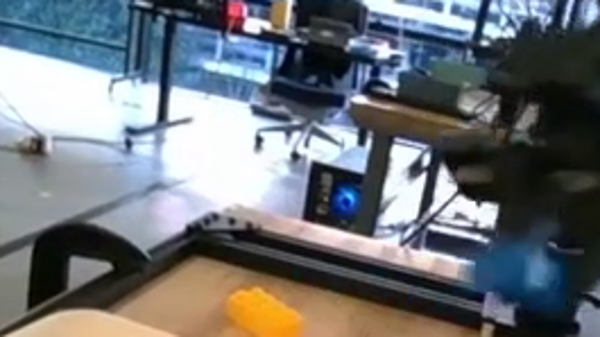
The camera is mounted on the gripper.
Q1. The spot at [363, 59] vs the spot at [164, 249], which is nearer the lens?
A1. the spot at [164, 249]

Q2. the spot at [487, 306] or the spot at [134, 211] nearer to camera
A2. the spot at [487, 306]

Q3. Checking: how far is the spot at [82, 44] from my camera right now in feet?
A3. 16ft

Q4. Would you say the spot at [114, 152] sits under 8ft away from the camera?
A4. no

